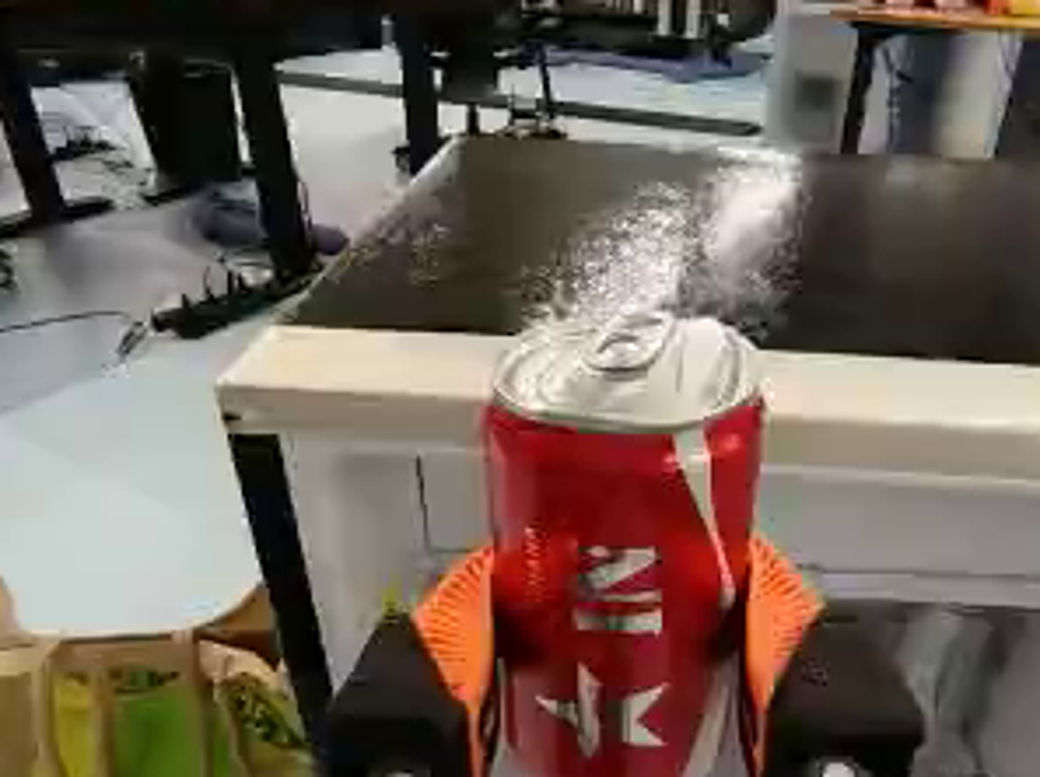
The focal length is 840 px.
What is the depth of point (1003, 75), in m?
2.900
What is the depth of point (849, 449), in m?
0.299
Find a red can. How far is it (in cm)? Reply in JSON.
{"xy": [628, 421], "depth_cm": 16.1}
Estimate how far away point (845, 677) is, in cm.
14.6
